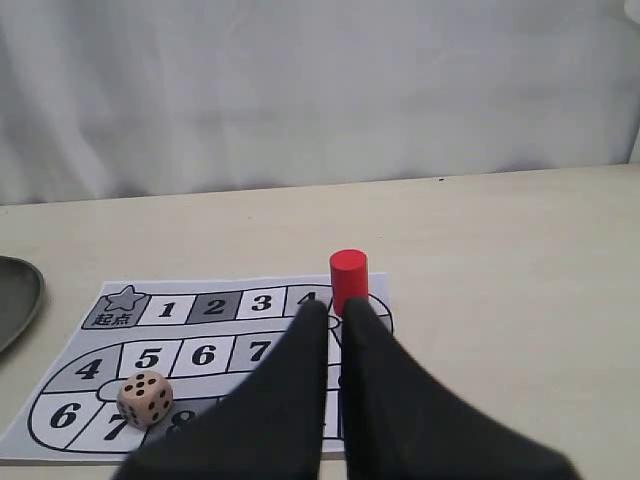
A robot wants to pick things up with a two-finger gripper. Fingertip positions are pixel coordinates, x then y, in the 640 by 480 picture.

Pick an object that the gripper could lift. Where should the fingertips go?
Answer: [[106, 426], [187, 391]]

